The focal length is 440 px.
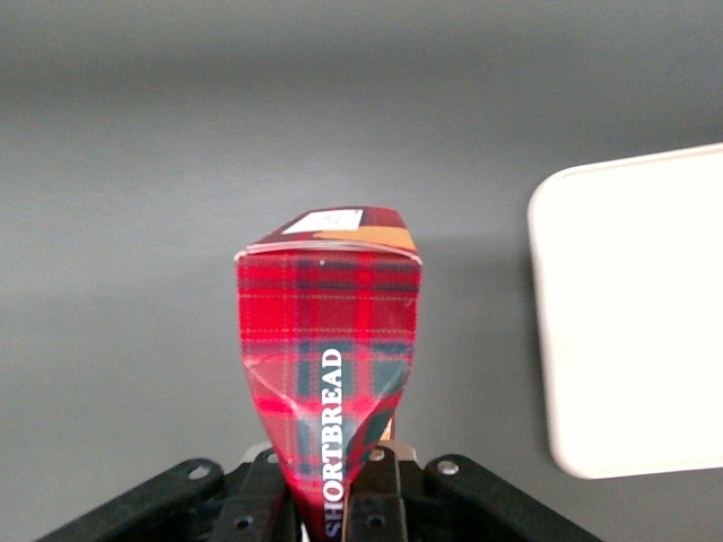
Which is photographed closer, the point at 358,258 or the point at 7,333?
the point at 358,258

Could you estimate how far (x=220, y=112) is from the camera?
0.365 metres

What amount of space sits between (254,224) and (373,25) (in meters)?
0.188

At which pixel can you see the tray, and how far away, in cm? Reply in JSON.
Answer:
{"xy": [633, 317], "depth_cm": 36.5}

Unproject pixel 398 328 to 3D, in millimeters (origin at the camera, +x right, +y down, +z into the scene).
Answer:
(7, 11, 95)

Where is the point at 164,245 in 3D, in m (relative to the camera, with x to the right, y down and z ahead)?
(-0.176, -0.028, 0.385)

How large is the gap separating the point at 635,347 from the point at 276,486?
36.6 centimetres

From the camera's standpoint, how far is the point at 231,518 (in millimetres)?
85

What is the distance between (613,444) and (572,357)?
3.51 inches

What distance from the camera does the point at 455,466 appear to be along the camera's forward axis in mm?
107

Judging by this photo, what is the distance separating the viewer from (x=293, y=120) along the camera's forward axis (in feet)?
1.189

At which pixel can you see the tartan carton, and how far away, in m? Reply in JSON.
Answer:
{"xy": [328, 360], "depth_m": 0.092}

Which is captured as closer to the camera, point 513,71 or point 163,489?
point 163,489

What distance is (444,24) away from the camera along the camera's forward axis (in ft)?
1.129

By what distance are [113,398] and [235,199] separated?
223 mm

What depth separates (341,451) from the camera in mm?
91

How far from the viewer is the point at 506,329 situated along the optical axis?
37.6 centimetres

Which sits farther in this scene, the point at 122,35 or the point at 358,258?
the point at 122,35

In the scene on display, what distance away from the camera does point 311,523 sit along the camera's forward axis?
0.312ft
